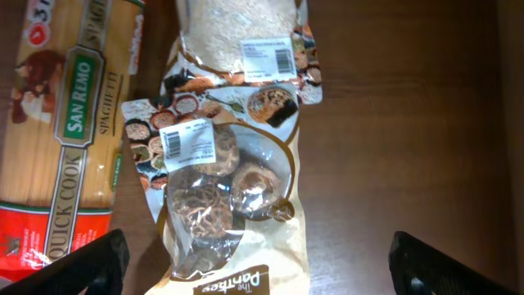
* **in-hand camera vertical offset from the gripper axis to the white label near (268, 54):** up: 5 centimeters
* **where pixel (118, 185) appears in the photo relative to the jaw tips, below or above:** above
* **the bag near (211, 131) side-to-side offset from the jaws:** left: 4 centimeters
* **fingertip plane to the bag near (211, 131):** 14 centimeters
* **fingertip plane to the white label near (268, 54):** 19 centimeters
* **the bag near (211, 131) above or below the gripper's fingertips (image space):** above
